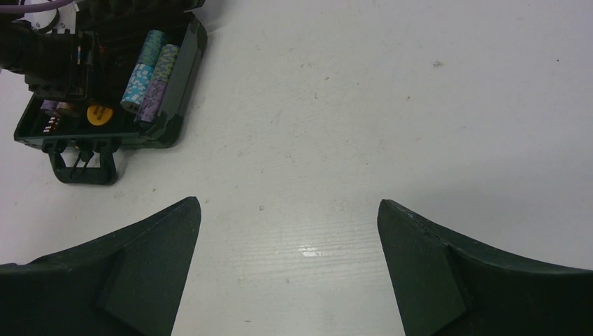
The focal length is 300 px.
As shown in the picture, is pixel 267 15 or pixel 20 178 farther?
pixel 20 178

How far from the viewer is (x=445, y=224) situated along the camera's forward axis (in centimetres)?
28.4

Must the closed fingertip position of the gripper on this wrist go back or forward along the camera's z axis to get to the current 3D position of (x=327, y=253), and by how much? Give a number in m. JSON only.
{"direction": "forward", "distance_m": 0.161}

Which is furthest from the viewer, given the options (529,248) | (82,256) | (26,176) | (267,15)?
(26,176)

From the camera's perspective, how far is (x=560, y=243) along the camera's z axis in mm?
249

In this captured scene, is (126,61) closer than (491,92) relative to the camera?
No

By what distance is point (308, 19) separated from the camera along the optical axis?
1.461 ft

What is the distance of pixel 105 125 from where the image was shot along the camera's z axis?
50.5 cm

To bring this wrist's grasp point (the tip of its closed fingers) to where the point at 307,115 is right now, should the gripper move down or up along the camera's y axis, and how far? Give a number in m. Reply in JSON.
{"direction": "up", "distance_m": 0.084}

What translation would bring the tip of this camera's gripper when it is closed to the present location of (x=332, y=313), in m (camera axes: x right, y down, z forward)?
(0.039, 0.121, 0.138)

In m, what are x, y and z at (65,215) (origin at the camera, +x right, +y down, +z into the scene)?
(-0.355, 0.074, 0.465)

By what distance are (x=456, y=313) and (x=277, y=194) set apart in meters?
0.28

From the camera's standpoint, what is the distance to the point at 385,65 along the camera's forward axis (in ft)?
1.22

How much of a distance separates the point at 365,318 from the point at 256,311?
111 millimetres

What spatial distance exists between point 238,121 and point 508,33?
337 millimetres

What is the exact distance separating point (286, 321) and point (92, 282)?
26.5cm

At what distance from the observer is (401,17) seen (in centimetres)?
39.0

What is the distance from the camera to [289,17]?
1.512ft

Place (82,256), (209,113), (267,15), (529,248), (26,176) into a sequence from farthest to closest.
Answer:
(26,176) > (267,15) > (209,113) > (529,248) > (82,256)

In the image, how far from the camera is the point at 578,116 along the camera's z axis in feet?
0.92

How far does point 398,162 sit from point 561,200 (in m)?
0.14

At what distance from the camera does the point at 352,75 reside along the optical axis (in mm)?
382

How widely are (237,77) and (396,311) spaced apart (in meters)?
0.36

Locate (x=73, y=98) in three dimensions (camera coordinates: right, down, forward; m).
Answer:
(-0.312, -0.098, 0.425)

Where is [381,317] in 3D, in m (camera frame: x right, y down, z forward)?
(0.079, 0.136, 0.273)

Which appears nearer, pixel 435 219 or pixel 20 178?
pixel 435 219

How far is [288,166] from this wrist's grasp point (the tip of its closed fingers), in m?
0.22
